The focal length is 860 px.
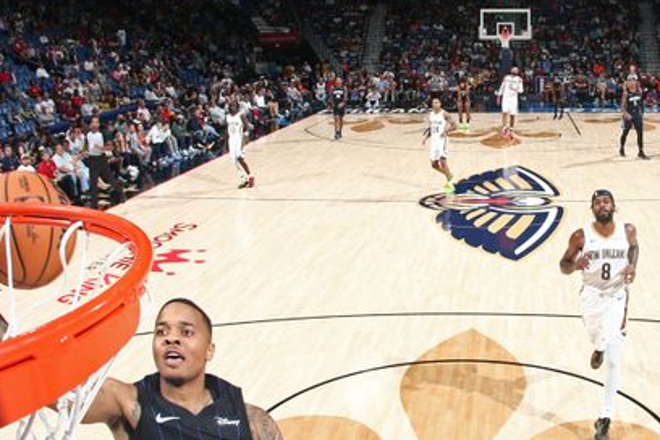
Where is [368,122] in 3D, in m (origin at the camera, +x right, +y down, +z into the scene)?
(1.06, -2.71, 24.12)

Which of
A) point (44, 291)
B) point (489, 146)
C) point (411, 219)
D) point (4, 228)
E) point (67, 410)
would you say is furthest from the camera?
point (489, 146)

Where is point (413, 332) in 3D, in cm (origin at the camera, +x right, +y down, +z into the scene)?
(79, 107, 814)

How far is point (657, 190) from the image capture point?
1437 centimetres

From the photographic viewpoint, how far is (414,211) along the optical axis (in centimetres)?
1309

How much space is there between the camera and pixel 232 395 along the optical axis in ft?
9.35

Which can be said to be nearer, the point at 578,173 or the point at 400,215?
the point at 400,215

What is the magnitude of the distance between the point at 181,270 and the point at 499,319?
12.9ft

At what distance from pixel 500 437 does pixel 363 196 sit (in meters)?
8.45

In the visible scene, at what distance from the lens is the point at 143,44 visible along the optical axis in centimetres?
2883

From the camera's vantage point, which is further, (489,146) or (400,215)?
(489,146)

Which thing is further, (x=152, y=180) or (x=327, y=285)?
(x=152, y=180)

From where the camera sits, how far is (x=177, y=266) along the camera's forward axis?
1048 centimetres

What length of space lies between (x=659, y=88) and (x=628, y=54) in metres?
5.27

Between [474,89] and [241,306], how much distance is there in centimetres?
2067

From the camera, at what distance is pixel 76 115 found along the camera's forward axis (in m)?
19.6

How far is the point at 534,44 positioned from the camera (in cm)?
3360

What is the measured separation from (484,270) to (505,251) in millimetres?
912

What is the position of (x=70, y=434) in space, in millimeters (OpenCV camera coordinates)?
(-834, 689, 2729)

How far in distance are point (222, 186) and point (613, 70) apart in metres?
21.0

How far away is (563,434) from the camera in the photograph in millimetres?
6088

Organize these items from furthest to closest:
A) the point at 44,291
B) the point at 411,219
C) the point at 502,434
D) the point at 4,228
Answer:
the point at 411,219 → the point at 44,291 → the point at 502,434 → the point at 4,228

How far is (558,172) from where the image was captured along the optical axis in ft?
51.7
